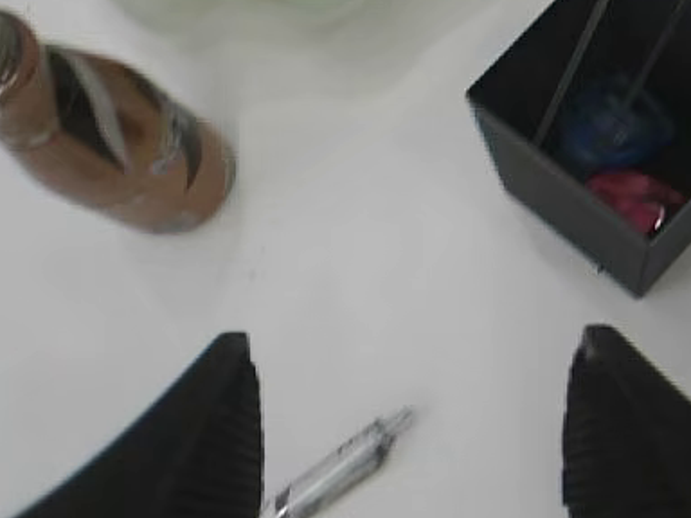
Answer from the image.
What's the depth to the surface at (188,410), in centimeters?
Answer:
9.8 centimeters.
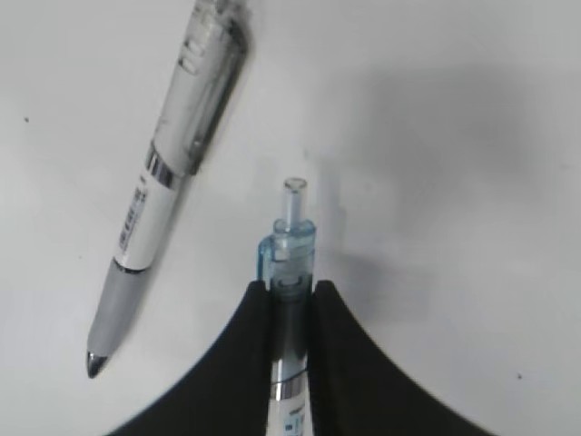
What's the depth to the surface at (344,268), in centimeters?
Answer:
14.0 centimeters.
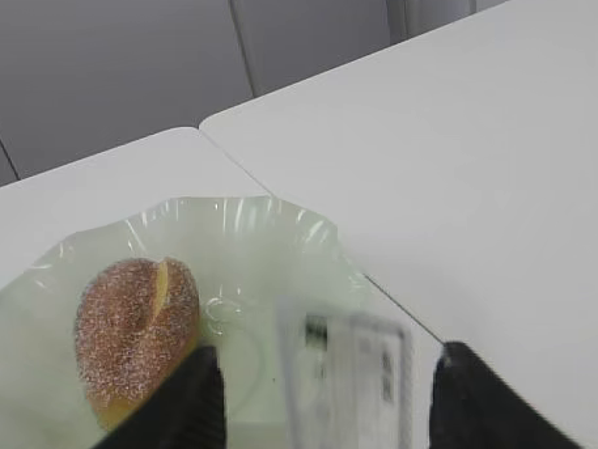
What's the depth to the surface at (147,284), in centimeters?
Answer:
34.9 centimeters.
